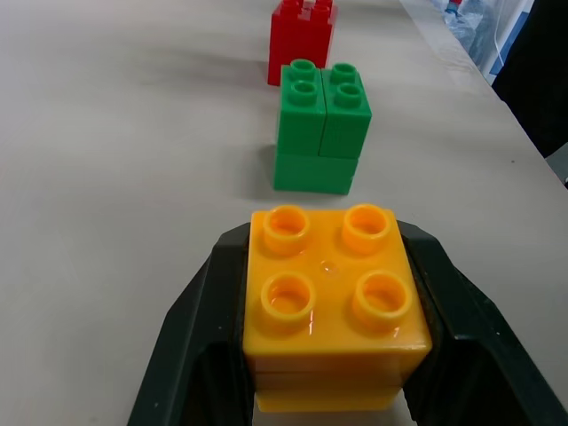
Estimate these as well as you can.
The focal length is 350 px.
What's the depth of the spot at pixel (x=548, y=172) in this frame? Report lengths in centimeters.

16.7

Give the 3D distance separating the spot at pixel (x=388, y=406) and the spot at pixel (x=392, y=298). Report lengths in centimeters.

2.6

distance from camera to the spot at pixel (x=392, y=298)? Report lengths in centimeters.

6.4

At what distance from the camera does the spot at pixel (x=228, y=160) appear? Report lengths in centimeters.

14.7

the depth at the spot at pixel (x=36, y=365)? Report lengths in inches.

3.4

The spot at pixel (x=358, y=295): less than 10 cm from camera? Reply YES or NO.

YES

